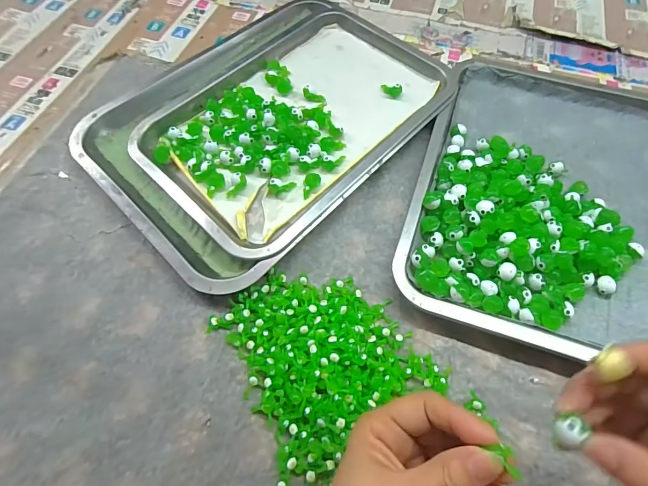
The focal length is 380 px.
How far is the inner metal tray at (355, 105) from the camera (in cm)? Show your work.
Edge pixels: (189, 215), (391, 34)
Physical span ≈ 29.6 cm
Apparent span = √((391 − 189)² + (215 − 34)²) = 271 px
Depth = focal length × physical span / apparent span = 380 × 29.6 / 271 = 41.5 cm
